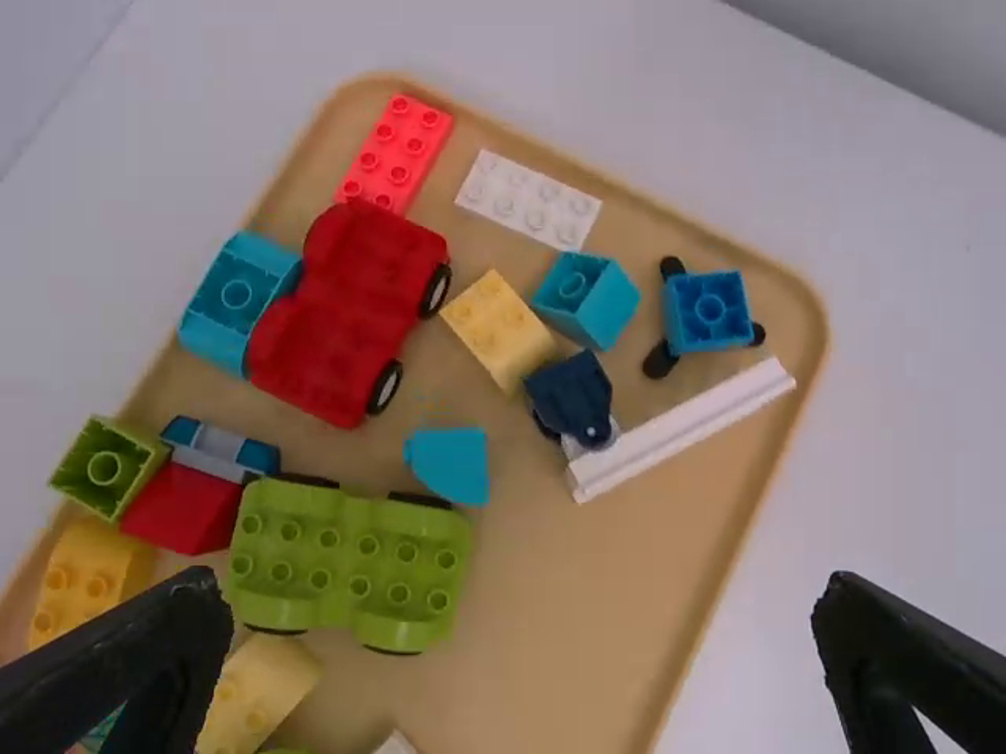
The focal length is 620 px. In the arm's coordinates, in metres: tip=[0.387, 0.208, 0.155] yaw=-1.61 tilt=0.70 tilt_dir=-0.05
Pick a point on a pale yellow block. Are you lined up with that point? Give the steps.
Pale yellow block: at (260, 691)
Going straight down, the gripper lands at: (514, 560)
Gap right in the picture ≈ -0.101 m
Gap up in the picture ≈ -0.049 m
Picture right, in the arm's axes = (cos(yaw), sin(yaw)) = (cos(-1.61), sin(-1.61)) = (-0.039, -0.999)
Picture up, in the arm's axes = (-sin(yaw), cos(yaw)) = (0.999, -0.039)
Move = gap right × picture right + gap up × picture up = -0.101 × (-0.039, -0.999) + (-0.049) × (0.999, -0.039) = (-0.045, 0.103) m
New position = tip + move = (0.387, 0.208) + (-0.045, 0.103) = (0.342, 0.311) m
Length of the move = √((-0.045)² + 0.103²) = 0.112 m
Lined up (within 0.02 m)? 0.112 ≥ 0.02, so no
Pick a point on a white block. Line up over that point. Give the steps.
White block: at (528, 200)
Going straight down, the gripper lands at: (514, 560)
Gap right in the picture ≈ 0.007 m
Gap up in the picture ≈ 0.166 m
Picture right, in the arm's axes = (cos(yaw), sin(yaw)) = (cos(-1.61), sin(-1.61)) = (-0.039, -0.999)
Picture up, in the arm's axes = (-sin(yaw), cos(yaw)) = (0.999, -0.039)
Move = gap right × picture right + gap up × picture up = 0.007 × (-0.039, -0.999) + 0.166 × (0.999, -0.039) = (0.166, -0.013) m
New position = tip + move = (0.387, 0.208) + (0.166, -0.013) = (0.553, 0.195) m
Length of the move = √(0.166² + (-0.013)²) = 0.167 m
Lined up before moving (within 0.02 m)? 0.167 ≥ 0.02, so no
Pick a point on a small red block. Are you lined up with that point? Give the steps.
Small red block: at (393, 154)
Going straight down, the gripper lands at: (514, 560)
Gap right in the picture ≈ -0.058 m
Gap up in the picture ≈ 0.190 m
Picture right, in the arm's axes = (cos(yaw), sin(yaw)) = (cos(-1.61), sin(-1.61)) = (-0.039, -0.999)
Picture up, in the arm's axes = (-sin(yaw), cos(yaw)) = (0.999, -0.039)
Move = gap right × picture right + gap up × picture up = -0.058 × (-0.039, -0.999) + 0.190 × (0.999, -0.039) = (0.192, 0.051) m
New position = tip + move = (0.387, 0.208) + (0.192, 0.051) = (0.579, 0.259) m
Length of the move = √(0.192² + 0.051²) = 0.199 m
Lined up (within 0.02 m)? 0.199 ≥ 0.02, so no
